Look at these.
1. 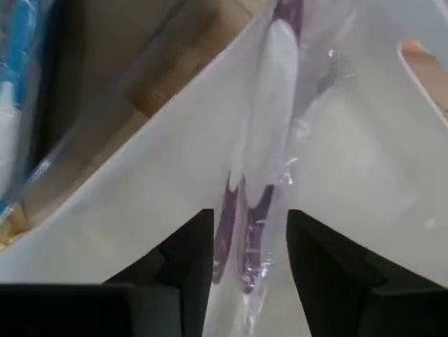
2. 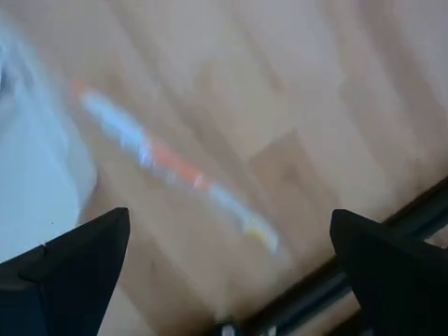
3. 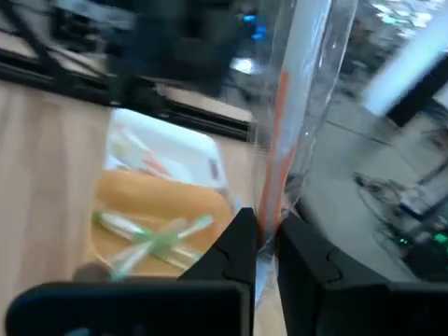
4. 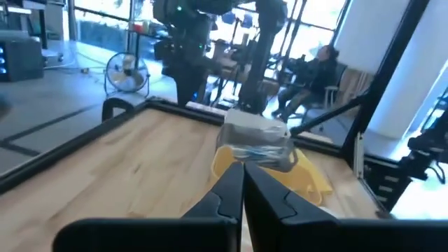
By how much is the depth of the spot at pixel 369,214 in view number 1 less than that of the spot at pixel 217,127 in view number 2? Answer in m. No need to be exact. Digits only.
0.05

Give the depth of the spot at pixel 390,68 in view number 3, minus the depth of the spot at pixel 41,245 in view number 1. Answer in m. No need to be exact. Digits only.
4.36

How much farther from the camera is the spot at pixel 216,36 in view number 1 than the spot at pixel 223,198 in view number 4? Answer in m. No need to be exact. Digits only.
0.09

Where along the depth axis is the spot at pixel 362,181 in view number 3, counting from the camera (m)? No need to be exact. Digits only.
3.49

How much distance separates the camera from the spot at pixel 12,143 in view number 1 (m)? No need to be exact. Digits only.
0.15

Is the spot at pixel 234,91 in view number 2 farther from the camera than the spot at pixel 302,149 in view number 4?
No

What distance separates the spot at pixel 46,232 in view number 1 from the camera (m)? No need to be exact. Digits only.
0.20

